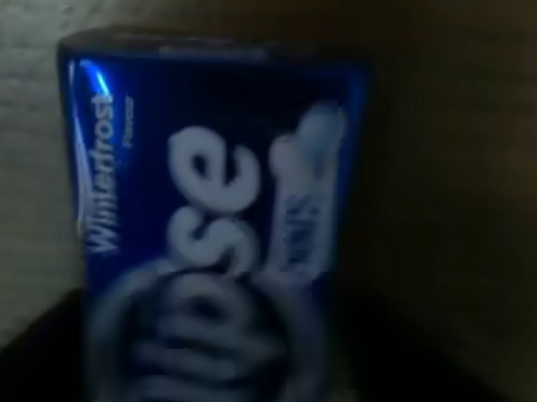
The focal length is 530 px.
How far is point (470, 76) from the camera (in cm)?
8.2
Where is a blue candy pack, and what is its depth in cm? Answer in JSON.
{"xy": [214, 118], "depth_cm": 6.1}
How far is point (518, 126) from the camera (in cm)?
8.4
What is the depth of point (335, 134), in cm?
6.2
